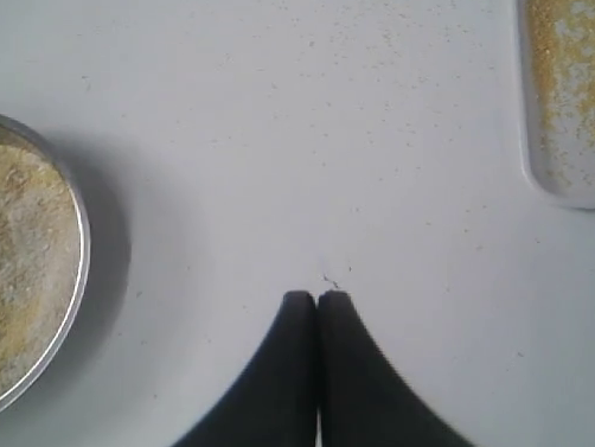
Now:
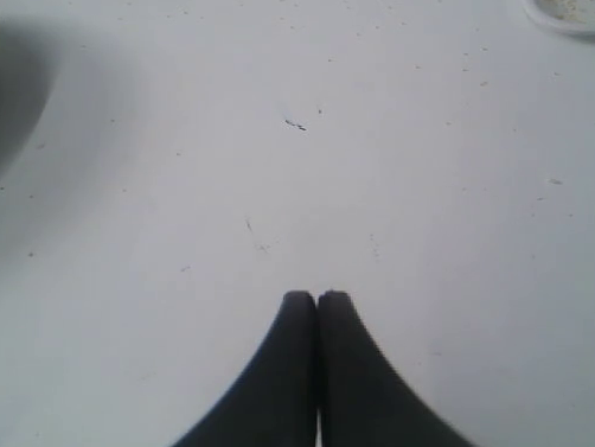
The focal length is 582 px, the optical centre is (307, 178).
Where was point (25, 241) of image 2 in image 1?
[146, 390]
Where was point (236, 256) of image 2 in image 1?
hidden
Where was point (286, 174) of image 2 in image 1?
hidden
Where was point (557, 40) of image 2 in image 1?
[543, 202]
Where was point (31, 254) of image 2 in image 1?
[153, 402]
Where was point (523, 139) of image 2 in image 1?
[501, 314]
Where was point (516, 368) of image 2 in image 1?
out of view
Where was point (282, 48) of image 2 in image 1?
[316, 192]
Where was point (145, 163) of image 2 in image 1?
[219, 319]
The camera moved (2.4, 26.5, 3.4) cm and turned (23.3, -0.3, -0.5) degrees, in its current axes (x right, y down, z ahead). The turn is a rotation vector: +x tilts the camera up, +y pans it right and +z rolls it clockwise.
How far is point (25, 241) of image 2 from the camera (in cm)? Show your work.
In image 1: (146, 390)
Lens distortion: small
With the camera's turn undone = (146, 390) rotated by (-23.3, 0.3, 0.5) degrees = (100, 724)
Shift in y = 724 − 241 = 483 px
Pixels from centre = 724 − 178 = 546 px
Depth = (focal length × move down − pixels from centre × move ahead) / shift = (582 × 26.5 − 546 × 3.4) / 483 = (15423 − 1856.4) / 483 = 13566.6 / 483 = 28.1 cm
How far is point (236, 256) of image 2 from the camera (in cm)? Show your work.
In image 1: hidden, so can't triangulate
Depth by eye ≈ 26.6 cm
